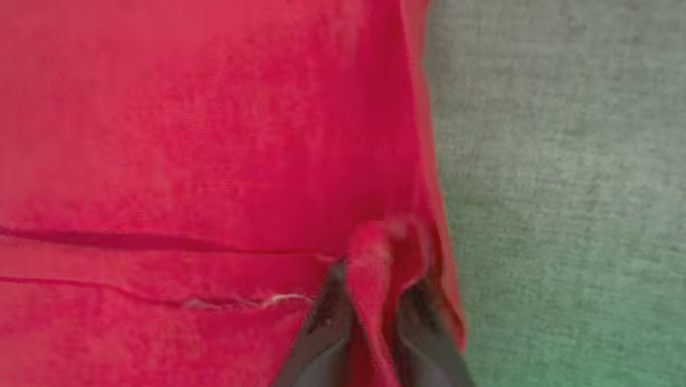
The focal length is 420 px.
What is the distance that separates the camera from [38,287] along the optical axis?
10.9 centimetres

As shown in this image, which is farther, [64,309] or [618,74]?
[64,309]

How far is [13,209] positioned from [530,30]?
135mm

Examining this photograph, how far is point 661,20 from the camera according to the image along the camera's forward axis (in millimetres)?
79

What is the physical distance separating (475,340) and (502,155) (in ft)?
0.13

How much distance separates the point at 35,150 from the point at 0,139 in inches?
0.51

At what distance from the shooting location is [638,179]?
7.8 cm

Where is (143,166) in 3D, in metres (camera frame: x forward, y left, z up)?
(0.102, 0.048, 0.006)

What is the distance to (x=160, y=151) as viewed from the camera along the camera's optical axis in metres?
0.10

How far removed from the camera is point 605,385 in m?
0.08

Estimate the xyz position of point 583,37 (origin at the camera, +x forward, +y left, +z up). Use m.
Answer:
(0.082, -0.050, 0.032)

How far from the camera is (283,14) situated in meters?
0.09

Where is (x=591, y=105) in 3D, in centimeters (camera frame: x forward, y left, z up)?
(8.1, -5.1, 1.8)

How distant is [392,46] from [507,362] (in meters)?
0.07

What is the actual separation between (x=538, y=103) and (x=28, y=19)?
12.7cm

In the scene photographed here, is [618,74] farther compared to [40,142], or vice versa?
[40,142]

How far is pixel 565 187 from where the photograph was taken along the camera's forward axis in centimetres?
8.2

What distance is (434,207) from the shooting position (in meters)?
0.09

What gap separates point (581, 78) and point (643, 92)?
1.2cm

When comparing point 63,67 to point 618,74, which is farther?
point 63,67

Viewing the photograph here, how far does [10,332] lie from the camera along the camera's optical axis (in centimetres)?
11.1
